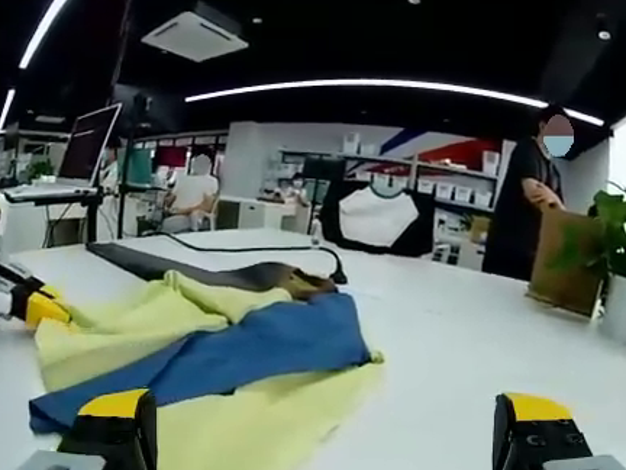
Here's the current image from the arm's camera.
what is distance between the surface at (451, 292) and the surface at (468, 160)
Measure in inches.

189.6 inches.

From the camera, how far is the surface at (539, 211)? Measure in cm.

117.4 centimetres.

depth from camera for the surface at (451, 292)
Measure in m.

0.618 metres.

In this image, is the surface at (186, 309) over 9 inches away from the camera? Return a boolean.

True

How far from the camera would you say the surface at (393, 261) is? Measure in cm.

90.6 centimetres.

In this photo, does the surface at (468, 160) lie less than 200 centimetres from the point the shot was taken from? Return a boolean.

False

